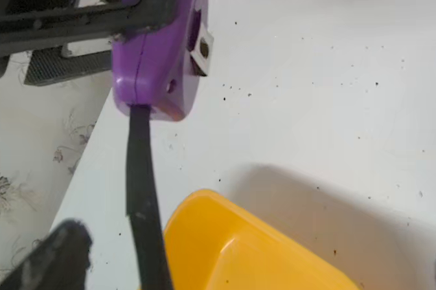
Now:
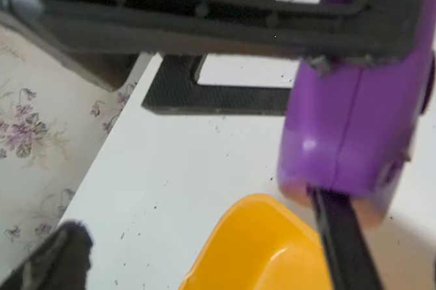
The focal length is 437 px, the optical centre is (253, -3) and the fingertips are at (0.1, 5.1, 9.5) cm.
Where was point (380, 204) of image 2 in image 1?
[170, 104]
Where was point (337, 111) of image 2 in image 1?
[133, 58]
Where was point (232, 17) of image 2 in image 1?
[58, 24]
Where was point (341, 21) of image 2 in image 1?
[128, 10]
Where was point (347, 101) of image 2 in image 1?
[139, 52]
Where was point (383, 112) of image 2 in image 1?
[161, 52]
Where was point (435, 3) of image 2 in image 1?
out of view
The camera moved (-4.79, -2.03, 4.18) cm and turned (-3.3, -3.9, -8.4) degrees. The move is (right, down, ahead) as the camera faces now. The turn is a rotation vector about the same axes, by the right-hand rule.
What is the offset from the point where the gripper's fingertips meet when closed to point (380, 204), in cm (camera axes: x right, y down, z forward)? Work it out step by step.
Same point in image 1: (170, 104)
Lens distortion: small
With the camera's turn undone = (170, 104) rotated by (3.3, 3.9, 8.4) degrees = (189, 66)
Shift in x = 189 − 380 = -191 px
Pixels from centre = 189 − 253 = -64 px
Depth = (focal length × move right − pixels from centre × move ahead) / shift = (437 × (-4.79) − (-64) × 4.18) / (-191) = (-2093.23 − (-267.52)) / (-191) = -1825.71 / (-191) = 9.6 cm
Right of the camera ≈ 2.8 cm
Down from the camera ≈ 4.2 cm
From the fingertips = (right, down, depth) − fingertips = (2.8, 4.2, 9.6) − (0.1, 5.1, 9.5) = (2.7, -0.9, 0.1) cm
Between the fingers? maybe
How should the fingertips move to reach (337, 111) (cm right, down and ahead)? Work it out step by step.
Same point in image 1: (133, 58)
Lens distortion: small
With the camera's turn undone = (133, 58) rotated by (3.3, 3.9, 8.4) degrees = (159, 16)
Shift in x = 159 − 337 = -178 px
Pixels from centre = 159 − 253 = -94 px
Depth = (focal length × move right − pixels from centre × move ahead) / shift = (437 × (-4.79) − (-94) × 4.18) / (-178) = (-2093.23 − (-392.92)) / (-178) = -1700.31 / (-178) = 9.6 cm
Right of the camera ≈ 1.8 cm
Down from the camera ≈ 2.3 cm
From the fingertips = (right, down, depth) − fingertips = (1.8, 2.3, 9.6) − (0.1, 5.1, 9.5) = (1.7, -2.8, 0.1) cm
Between the fingers? no
